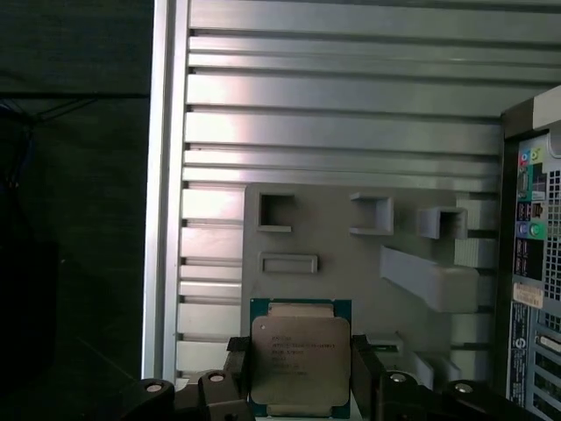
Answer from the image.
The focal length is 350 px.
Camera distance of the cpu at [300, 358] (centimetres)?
About 14.8 centimetres.
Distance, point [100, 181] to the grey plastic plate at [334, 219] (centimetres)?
About 108.8 centimetres.
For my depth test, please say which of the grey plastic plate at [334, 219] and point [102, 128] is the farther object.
Point [102, 128].
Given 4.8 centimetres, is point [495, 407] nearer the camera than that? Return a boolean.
False
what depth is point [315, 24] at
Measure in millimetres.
About 362 millimetres.
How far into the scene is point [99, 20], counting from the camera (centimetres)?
About 120.4 centimetres.
